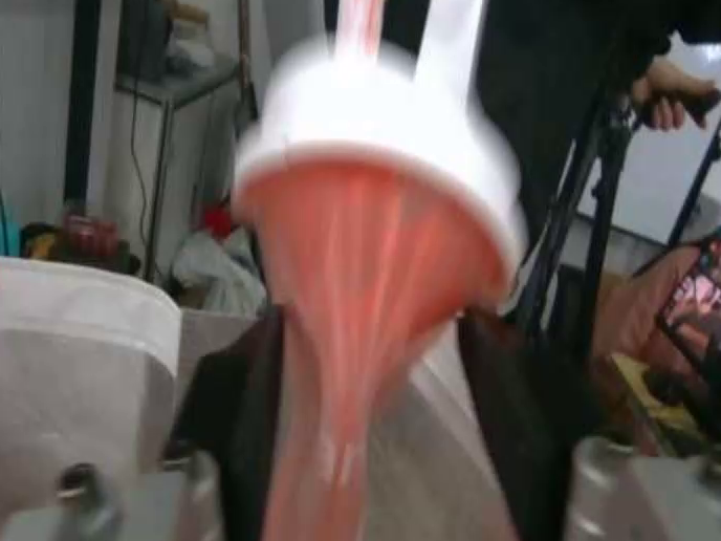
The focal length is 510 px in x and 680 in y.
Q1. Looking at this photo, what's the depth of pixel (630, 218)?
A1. 3.028 meters

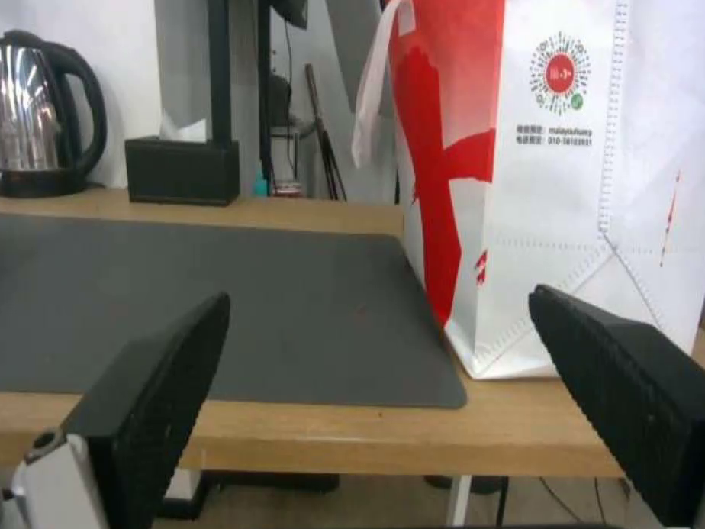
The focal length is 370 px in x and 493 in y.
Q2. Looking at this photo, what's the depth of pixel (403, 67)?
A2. 0.349 meters

